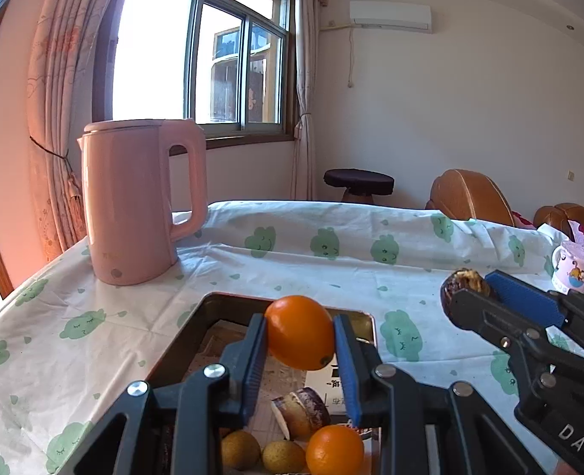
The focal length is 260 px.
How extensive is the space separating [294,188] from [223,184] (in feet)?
3.207

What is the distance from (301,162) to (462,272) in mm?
2300

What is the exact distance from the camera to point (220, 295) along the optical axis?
22.4cm

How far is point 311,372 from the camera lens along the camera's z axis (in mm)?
195

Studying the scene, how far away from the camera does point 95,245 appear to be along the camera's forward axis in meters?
0.279

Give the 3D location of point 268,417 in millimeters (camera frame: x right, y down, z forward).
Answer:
(-18, 129, 155)

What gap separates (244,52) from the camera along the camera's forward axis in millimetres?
1484

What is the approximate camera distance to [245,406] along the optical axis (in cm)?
6.6

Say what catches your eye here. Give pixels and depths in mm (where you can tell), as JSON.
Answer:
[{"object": "shallow metal tray", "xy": [206, 310], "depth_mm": 220}, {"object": "small pink printed cup", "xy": [574, 267]}, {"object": "stool", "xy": [359, 184], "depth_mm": 1964}, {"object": "pink electric kettle", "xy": [138, 203], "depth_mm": 286}, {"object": "cloth", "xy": [350, 254], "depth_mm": 380}]

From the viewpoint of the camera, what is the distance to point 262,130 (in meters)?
1.945

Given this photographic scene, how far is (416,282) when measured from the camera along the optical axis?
325 mm

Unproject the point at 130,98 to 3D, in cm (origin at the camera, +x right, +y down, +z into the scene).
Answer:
(-74.3, -65.2, 90.6)

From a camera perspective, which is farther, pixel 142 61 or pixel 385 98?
pixel 385 98

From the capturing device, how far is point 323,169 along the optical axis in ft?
8.358

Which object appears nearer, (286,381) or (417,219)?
(286,381)

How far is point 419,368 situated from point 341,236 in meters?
0.230

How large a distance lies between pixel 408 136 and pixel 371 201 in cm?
78.6

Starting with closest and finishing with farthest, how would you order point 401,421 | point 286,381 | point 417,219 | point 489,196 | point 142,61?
point 401,421, point 286,381, point 417,219, point 142,61, point 489,196
